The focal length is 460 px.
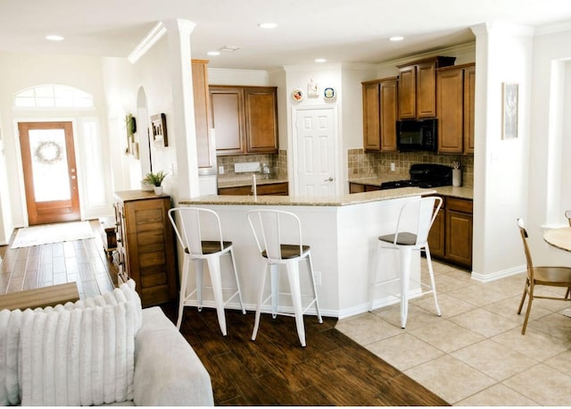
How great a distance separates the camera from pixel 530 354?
3.23m

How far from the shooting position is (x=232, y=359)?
10.9 feet

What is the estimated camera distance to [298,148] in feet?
22.4

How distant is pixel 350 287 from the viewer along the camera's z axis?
13.1 ft

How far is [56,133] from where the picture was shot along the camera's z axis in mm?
9273

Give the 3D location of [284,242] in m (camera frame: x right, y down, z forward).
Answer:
(-0.01, 0.33, 3.99)

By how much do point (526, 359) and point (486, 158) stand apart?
2140mm

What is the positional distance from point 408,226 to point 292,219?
1.13m

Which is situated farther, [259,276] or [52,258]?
[52,258]

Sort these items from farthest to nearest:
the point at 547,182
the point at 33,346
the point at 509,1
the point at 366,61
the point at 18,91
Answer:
the point at 18,91
the point at 366,61
the point at 547,182
the point at 509,1
the point at 33,346

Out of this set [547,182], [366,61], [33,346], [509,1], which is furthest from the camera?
[366,61]

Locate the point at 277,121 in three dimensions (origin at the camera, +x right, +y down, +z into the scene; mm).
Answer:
(-117, -1273, 7055)

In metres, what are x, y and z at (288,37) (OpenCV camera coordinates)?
(0.03, -1.74, 4.79)

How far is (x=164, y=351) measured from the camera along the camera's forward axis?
2057 millimetres

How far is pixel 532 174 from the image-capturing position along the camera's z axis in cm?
493

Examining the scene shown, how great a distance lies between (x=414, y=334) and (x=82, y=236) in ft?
21.3

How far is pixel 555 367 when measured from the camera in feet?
9.99

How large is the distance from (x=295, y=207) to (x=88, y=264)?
3.75m

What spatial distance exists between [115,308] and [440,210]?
4.14m

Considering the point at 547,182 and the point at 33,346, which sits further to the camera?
the point at 547,182

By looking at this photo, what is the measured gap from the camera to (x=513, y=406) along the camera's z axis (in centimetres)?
263

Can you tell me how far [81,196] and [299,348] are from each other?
7679 millimetres
